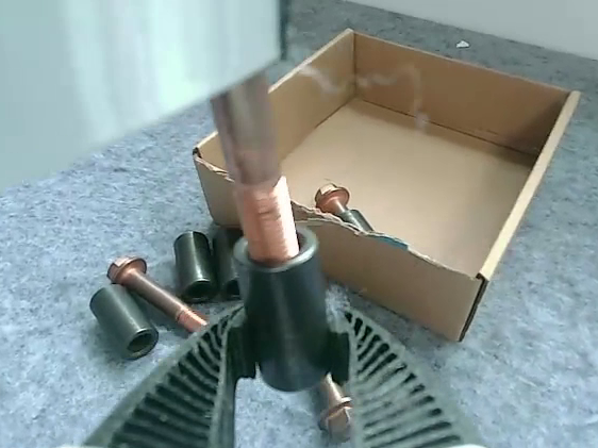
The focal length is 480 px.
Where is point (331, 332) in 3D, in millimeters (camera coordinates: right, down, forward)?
(7, 25, 110)

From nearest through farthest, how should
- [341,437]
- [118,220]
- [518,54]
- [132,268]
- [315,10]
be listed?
[341,437], [132,268], [118,220], [518,54], [315,10]

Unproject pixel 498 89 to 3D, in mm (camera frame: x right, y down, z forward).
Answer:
(121, -82, 287)

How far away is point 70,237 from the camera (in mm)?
277

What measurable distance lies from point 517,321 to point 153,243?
19.2cm

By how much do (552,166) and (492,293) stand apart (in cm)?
11.4

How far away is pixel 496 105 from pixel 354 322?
9.22 inches

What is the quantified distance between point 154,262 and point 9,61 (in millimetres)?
226

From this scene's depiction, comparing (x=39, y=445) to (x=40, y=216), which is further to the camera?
(x=40, y=216)

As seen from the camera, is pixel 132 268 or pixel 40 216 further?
pixel 40 216

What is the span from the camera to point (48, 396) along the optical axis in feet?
0.70

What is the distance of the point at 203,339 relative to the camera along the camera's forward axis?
10.5 cm

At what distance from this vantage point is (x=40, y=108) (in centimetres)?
4.6

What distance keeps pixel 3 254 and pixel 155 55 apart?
0.862ft

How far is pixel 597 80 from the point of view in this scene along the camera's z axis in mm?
362

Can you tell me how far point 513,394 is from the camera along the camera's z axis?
0.20 metres

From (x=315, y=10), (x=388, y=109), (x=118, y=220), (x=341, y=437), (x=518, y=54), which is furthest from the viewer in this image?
(x=315, y=10)

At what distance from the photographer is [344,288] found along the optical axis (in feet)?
0.80

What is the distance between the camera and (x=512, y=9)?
396mm

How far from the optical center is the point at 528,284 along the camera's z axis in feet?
0.77

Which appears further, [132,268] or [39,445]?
[132,268]

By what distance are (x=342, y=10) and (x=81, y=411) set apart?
1.357ft

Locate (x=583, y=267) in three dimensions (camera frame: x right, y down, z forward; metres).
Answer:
(0.146, 0.022, 0.241)
